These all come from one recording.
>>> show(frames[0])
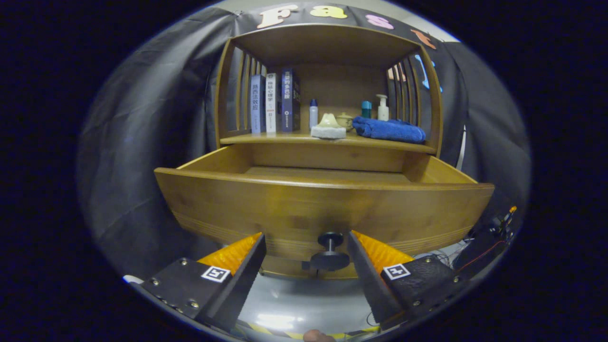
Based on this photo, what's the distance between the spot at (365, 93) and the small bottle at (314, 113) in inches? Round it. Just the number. 11
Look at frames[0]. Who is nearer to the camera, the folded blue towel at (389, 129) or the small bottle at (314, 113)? folded blue towel
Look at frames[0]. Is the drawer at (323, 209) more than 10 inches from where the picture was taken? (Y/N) N.
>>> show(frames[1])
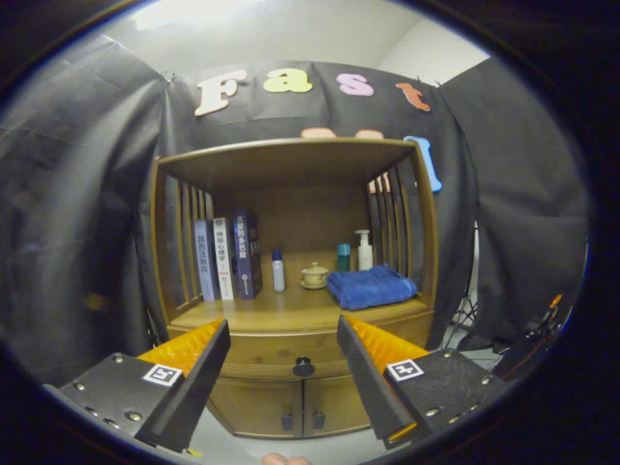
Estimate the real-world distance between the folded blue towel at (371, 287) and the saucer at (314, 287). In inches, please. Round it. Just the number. 10
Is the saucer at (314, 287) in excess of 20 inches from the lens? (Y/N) Y.
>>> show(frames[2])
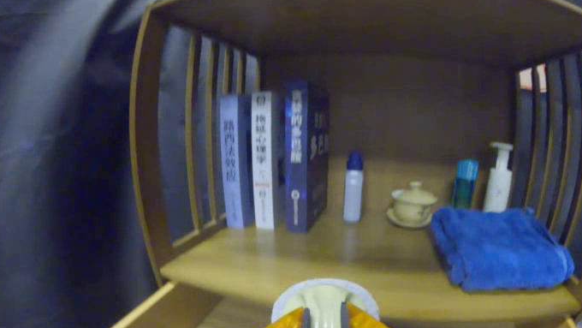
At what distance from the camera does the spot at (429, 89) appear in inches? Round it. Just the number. 20
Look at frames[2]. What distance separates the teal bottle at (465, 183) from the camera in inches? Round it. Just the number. 16
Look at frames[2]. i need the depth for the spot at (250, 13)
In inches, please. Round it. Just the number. 14
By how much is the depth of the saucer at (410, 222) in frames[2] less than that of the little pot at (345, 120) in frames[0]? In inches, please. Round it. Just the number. 3
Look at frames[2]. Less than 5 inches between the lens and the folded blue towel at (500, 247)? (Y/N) N.
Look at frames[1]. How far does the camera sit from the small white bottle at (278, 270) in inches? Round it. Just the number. 30
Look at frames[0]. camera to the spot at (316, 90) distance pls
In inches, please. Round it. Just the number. 23
